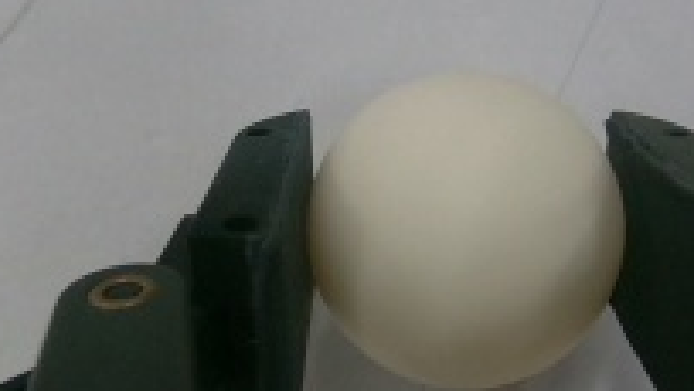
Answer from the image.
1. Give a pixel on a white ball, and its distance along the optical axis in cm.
(467, 229), 7.1cm
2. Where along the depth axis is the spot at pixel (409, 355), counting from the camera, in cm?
roughly 7.8cm
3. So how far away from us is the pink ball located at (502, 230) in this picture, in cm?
not in view
